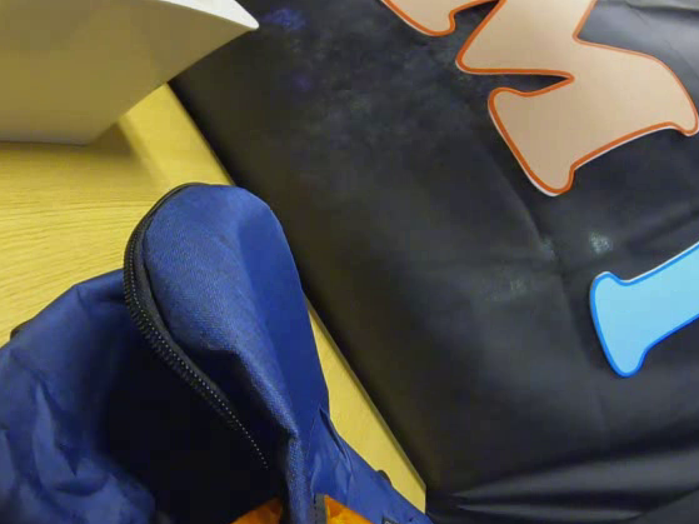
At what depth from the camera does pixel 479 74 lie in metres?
0.422

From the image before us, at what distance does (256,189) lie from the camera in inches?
20.95

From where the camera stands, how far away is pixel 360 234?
50.7 centimetres

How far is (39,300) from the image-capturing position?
0.179 metres

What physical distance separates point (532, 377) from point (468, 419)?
11.9 cm

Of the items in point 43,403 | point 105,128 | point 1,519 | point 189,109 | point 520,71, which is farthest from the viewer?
point 189,109

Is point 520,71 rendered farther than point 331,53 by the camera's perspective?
No

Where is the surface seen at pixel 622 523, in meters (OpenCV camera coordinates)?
(0.566, 0.530, 0.481)

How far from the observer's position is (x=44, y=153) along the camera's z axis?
0.237 m

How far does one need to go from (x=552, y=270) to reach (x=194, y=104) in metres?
0.555

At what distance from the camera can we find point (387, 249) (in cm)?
50.3

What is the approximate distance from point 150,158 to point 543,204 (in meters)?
0.446

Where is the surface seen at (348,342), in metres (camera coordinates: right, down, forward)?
(-0.001, 0.125, 0.543)

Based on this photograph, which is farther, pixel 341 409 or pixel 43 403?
pixel 341 409

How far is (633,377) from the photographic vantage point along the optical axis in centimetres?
44.5

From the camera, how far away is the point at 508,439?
0.510 metres

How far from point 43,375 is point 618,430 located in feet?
2.244
